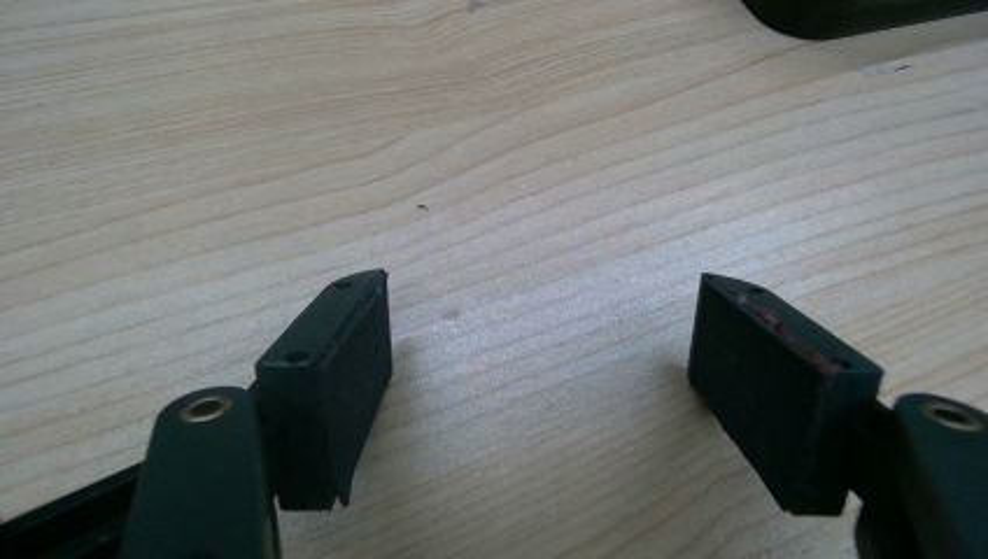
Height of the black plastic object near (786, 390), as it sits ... 1.7 in
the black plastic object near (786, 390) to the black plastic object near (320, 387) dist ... 2.6 in
